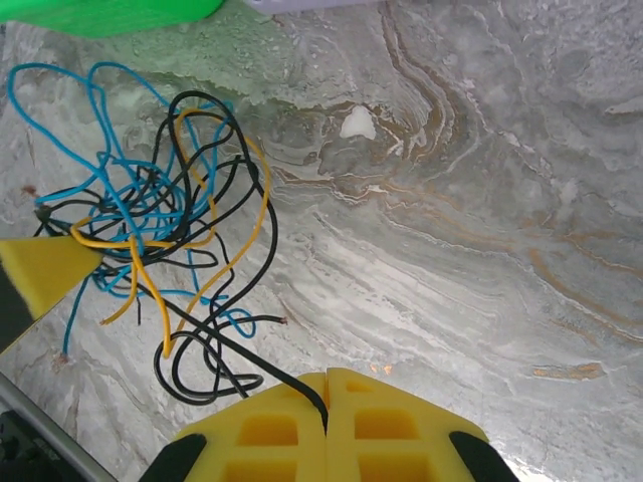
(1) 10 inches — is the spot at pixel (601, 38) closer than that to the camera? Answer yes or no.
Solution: Yes.
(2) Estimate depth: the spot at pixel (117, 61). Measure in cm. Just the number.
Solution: 34.1
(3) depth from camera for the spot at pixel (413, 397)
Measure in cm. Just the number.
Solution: 7.6
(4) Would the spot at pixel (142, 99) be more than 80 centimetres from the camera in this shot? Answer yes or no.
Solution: No.
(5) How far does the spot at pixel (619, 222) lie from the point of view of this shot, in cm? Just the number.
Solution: 14.6
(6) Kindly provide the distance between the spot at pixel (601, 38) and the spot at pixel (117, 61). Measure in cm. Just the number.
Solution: 35.5
